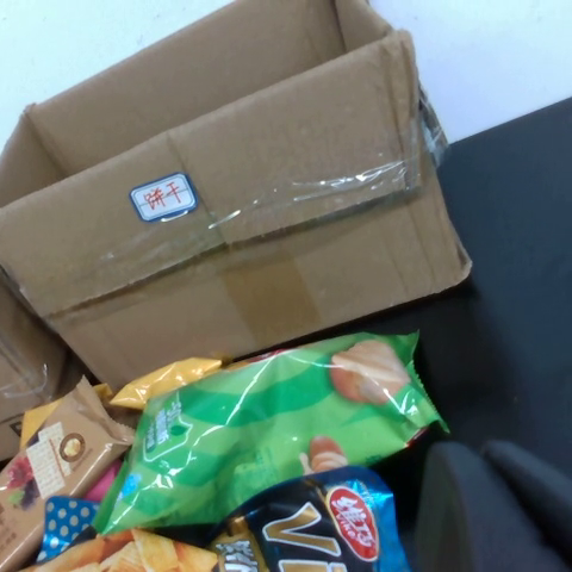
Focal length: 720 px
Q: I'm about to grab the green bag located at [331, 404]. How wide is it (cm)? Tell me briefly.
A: The width of the green bag located at [331, 404] is 6.3 cm.
